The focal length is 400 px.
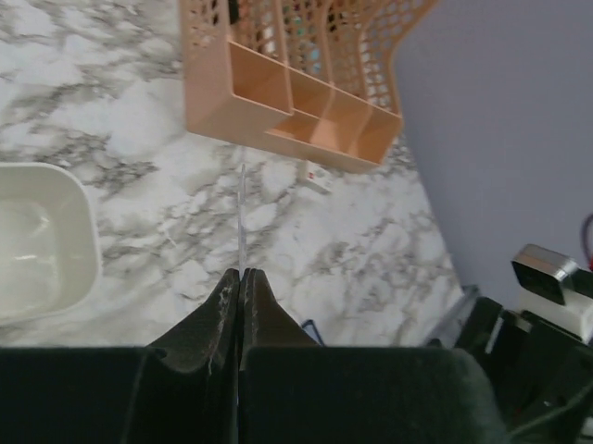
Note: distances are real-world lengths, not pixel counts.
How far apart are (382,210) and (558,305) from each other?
0.36 metres

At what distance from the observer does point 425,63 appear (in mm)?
793

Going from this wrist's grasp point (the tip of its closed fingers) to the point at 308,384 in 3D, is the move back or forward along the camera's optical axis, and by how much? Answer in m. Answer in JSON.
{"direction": "back", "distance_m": 0.116}

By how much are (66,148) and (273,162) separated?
25.7 cm

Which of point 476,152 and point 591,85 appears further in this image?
point 476,152

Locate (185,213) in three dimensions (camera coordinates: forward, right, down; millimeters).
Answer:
(418, -118, -9)

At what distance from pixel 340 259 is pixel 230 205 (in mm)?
197

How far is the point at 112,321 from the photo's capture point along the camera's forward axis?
34.0cm

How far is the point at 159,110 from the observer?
0.43 meters

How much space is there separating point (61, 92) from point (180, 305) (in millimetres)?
231

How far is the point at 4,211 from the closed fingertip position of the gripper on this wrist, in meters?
0.26

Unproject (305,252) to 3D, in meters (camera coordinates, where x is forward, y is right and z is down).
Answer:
(0.533, 0.010, 0.040)

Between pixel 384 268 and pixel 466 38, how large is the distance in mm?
442

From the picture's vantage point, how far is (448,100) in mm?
787

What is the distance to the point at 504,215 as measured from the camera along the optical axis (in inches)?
30.70

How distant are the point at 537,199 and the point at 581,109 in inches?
6.20

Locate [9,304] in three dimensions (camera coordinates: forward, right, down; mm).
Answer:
(288, -220, 64)

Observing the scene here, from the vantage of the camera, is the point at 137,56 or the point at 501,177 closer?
the point at 137,56

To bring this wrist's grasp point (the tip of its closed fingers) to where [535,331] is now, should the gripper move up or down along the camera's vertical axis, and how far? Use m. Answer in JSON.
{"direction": "down", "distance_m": 0.071}

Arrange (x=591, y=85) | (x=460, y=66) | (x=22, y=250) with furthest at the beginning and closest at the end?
(x=460, y=66)
(x=591, y=85)
(x=22, y=250)

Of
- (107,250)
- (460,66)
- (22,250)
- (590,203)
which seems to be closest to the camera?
(22,250)

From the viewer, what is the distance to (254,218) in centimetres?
48.5

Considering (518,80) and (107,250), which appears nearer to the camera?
(107,250)

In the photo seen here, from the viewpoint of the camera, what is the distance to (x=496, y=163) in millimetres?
765

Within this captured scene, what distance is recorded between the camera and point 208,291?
416 mm

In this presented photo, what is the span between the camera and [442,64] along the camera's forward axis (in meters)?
0.78

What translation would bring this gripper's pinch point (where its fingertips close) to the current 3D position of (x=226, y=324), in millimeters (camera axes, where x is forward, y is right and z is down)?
(-56, 3, 3)
